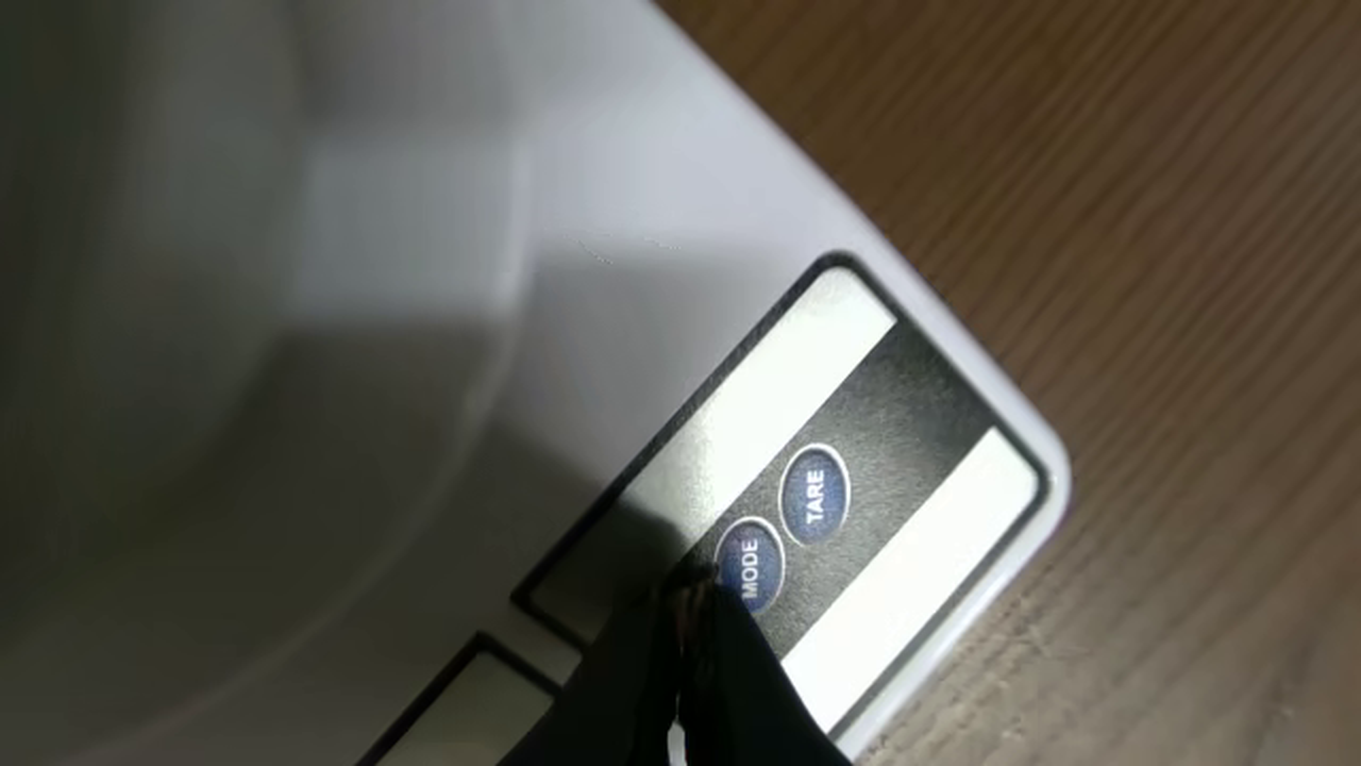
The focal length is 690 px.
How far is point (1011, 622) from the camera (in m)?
0.13
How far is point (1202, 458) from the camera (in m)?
0.13
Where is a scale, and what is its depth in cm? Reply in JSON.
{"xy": [734, 405], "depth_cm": 9.8}
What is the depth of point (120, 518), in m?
0.09
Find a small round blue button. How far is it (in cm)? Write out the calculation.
Position in the image: (815, 486)
Edge pixels: (814, 445), (814, 543)
Size in pixels = 543 − 445 = 98 px
Real size ≈ 1.5 cm
Depth = focal length × real size / size in pixels = 690 × 1.5 / 98 = 10.6 cm
